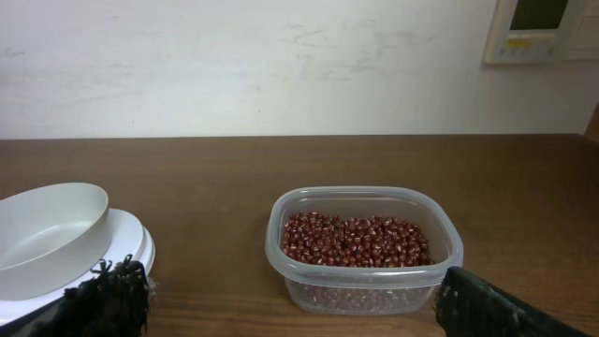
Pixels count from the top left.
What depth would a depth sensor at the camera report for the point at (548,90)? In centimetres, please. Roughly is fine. 57 centimetres.
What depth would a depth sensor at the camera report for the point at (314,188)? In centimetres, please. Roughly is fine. 32 centimetres.
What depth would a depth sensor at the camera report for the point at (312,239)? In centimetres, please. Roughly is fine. 29 centimetres.
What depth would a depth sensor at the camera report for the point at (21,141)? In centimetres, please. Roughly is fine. 64 centimetres.
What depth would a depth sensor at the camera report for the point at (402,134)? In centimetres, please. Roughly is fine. 62 centimetres.
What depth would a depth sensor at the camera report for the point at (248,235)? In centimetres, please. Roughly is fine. 37 centimetres.
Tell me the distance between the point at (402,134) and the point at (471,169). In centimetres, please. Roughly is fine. 16 centimetres.
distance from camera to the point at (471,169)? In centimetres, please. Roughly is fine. 49 centimetres.
